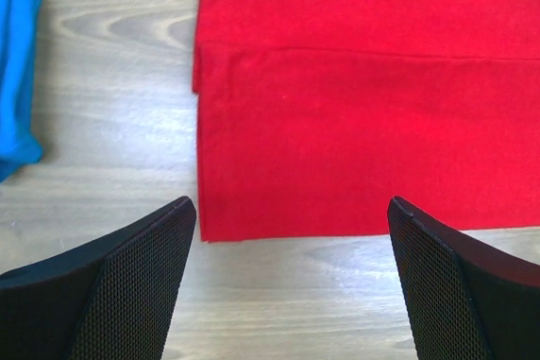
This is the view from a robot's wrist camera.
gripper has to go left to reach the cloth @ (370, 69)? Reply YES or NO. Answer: NO
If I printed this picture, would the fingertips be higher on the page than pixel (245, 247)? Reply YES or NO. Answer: YES
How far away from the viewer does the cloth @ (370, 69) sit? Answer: Around 257 mm
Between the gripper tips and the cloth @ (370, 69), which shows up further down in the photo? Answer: The gripper tips
